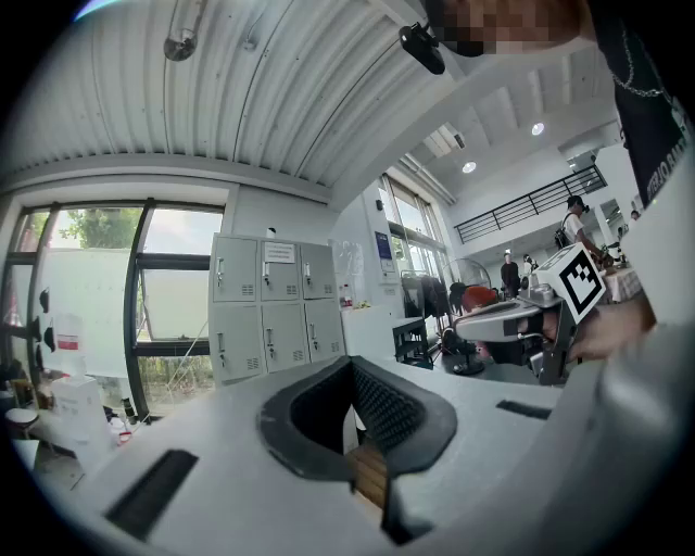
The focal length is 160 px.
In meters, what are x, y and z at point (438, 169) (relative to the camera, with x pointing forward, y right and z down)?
(4.547, 3.026, -3.606)

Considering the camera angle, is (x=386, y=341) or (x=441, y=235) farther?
(x=441, y=235)

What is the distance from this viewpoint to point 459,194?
17.111 ft

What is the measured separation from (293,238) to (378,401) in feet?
6.006

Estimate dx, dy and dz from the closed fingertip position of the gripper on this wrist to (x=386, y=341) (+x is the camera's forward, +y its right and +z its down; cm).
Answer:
(131.5, 33.8, 54.4)

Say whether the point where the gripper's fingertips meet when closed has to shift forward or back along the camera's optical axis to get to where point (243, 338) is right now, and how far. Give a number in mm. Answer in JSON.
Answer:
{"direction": "forward", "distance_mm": 735}

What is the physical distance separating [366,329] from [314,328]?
0.448 metres

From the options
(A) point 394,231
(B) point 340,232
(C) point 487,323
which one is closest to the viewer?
(C) point 487,323

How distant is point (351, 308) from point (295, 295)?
485 millimetres

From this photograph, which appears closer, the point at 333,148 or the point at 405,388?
the point at 405,388

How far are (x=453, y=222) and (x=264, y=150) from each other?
658.1cm

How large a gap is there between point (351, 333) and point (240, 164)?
6.827ft

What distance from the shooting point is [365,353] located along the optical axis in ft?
4.121

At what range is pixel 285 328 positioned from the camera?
3.325 ft

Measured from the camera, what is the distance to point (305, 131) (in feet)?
4.247

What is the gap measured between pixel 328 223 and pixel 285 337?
154.0cm

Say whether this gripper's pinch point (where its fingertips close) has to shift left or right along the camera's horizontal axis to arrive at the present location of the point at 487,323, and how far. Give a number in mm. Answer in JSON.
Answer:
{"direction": "right", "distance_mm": 152}

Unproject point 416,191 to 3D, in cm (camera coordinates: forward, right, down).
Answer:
(493.5, 229.5, -287.2)

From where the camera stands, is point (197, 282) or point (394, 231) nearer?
point (197, 282)

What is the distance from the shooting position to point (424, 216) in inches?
192.82

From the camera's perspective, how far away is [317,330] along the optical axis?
113.9 centimetres

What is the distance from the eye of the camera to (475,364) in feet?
5.269

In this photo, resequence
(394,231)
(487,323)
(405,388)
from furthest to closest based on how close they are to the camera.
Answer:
(394,231), (487,323), (405,388)

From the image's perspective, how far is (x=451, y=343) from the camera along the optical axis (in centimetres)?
223.7

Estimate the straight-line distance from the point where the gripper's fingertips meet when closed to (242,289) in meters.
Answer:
1.055

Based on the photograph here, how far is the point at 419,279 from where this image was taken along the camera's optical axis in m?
2.488

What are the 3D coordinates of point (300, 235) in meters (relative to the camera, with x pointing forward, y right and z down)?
(1.785, -0.544, -0.472)
